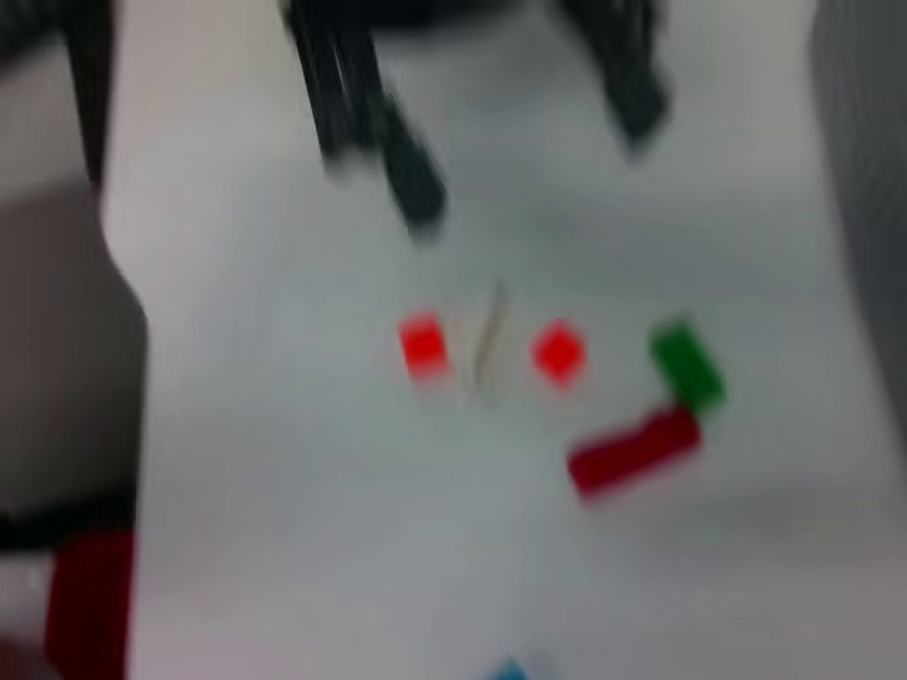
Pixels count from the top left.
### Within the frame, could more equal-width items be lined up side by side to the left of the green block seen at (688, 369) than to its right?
yes

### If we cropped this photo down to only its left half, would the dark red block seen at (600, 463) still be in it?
no

